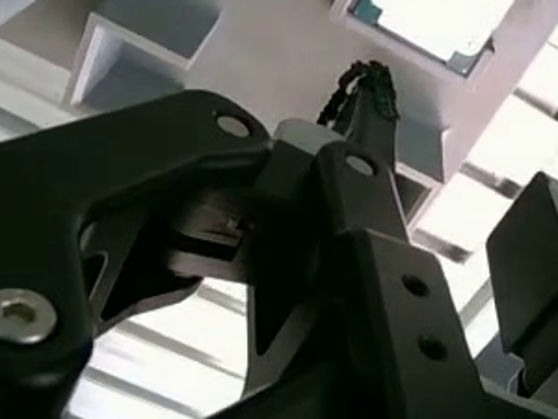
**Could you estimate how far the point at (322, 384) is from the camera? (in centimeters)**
8.2 centimeters

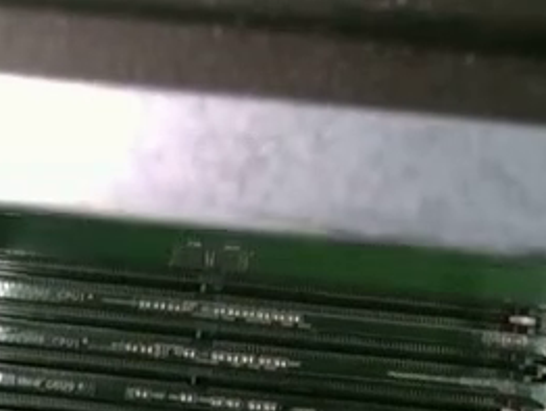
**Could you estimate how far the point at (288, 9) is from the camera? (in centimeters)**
4.0 centimeters

